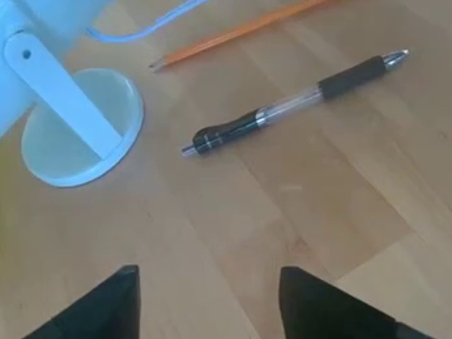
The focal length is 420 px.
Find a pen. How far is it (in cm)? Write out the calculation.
Location: (218, 135)
Opposite edges: (182, 150), (408, 53)
Size in pixels = sqrt((408 - 182)**2 + (150 - 53)**2) = 246 px
Physical size ~ 14.8 cm
Distance = focal length * physical size / size in pixels = 420 * 14.8 / 246 = 25.3 cm
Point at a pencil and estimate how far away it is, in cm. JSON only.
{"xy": [285, 15], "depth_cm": 30.1}
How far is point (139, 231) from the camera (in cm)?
27.2
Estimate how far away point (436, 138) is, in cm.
22.5
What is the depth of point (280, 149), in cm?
25.8
